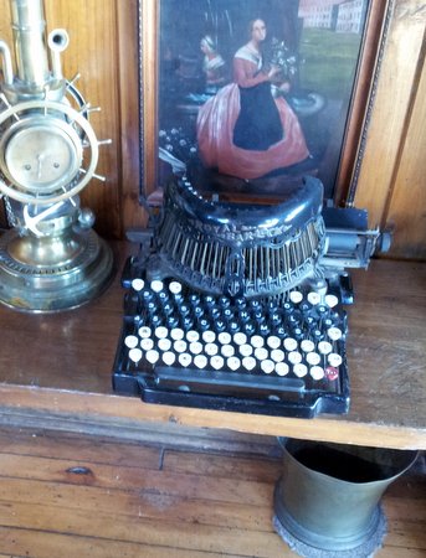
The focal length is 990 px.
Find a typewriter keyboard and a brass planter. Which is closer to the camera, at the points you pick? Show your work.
Typewriter keyboard: pixel (235, 350), depth ≈ 130.7 cm
Brass planter: pixel (335, 495), depth ≈ 151.9 cm
Compare the depths: 130.7 < 151.9
Answer: typewriter keyboard
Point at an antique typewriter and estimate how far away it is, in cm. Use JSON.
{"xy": [242, 303], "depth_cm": 131.3}
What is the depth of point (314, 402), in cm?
126.1
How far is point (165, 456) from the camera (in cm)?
175.4
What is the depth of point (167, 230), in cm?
134.2
